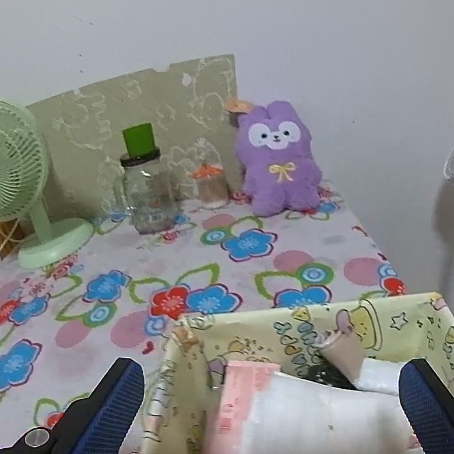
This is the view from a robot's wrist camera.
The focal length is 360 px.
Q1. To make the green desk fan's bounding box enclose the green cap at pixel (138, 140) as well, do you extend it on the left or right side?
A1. Right.

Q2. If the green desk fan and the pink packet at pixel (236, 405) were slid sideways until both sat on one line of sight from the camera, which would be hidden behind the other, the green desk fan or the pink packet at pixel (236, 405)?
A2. The green desk fan.

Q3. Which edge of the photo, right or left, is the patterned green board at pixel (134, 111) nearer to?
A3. Left.

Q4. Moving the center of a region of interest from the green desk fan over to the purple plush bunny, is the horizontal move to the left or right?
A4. Right.

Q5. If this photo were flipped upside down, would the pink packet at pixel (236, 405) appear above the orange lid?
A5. Yes.

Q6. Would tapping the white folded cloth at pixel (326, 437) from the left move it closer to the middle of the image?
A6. No.

